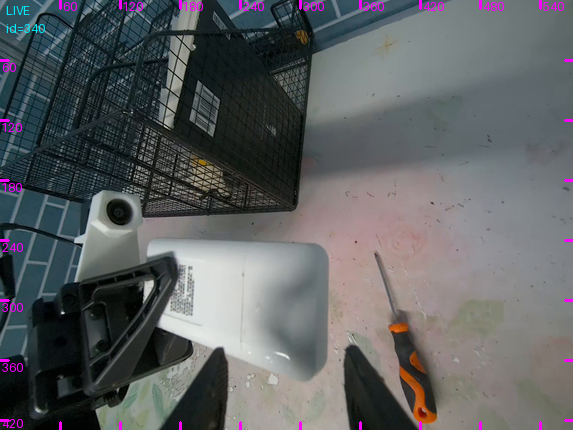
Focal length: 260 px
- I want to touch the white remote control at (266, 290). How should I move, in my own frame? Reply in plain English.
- Along the gripper's own axes, the white remote control at (266, 290) is offset from the fingertips by 0.6 cm to the left, 0.5 cm up and 2.9 cm forward.
